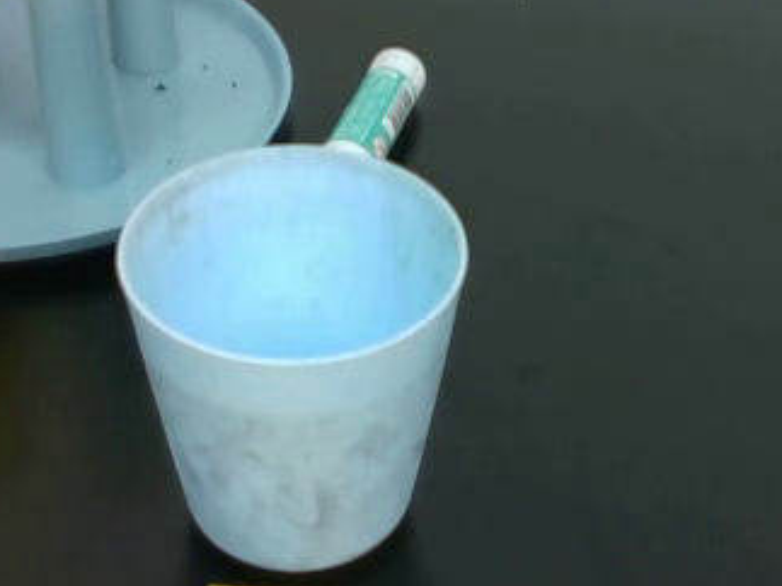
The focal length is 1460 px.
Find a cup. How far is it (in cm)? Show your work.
Pixel: (291, 274)
Edges: (259, 148), (378, 542)
Size in the image = sqrt((378 - 259)**2 + (542 - 148)**2) = 412 px
True size ~ 10.0 cm
Depth = focal length * true size / size in the image = 1460 * 10.0 / 412 = 35.4 cm
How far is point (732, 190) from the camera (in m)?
0.481
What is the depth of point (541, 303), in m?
0.432
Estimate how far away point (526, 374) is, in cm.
40.9
